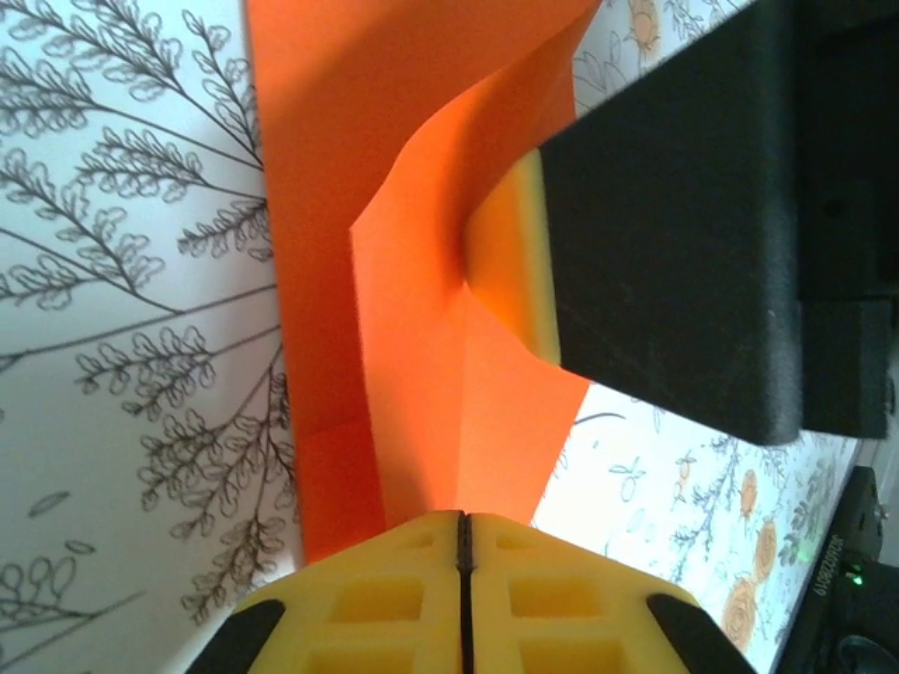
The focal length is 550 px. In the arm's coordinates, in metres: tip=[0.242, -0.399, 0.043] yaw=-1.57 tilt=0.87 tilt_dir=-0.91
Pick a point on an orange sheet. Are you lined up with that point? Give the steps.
Orange sheet: at (444, 417)
Spot straight below the gripper: (399, 516)
Gap right in the picture: about 0.016 m
Gap up in the picture: about 0.018 m
Picture right, in the arm's axes = (cos(yaw), sin(yaw)) = (cos(-1.57), sin(-1.57)) = (0.001, -1.000)
Picture up, in the arm's axes = (-sin(yaw), cos(yaw)) = (1.000, 0.001)
Move = gap right * picture right + gap up * picture up = 0.016 * (0.001, -1.000) + 0.018 * (1.000, 0.001) = (0.018, -0.016) m
New position = tip + move = (0.242, -0.399) + (0.018, -0.016) = (0.260, -0.415) m
Distance to move = sqrt(0.018^2 + (-0.016)^2) = 0.024 m
Lined up (within 0.02 m)? 0.024 >= 0.02, so no
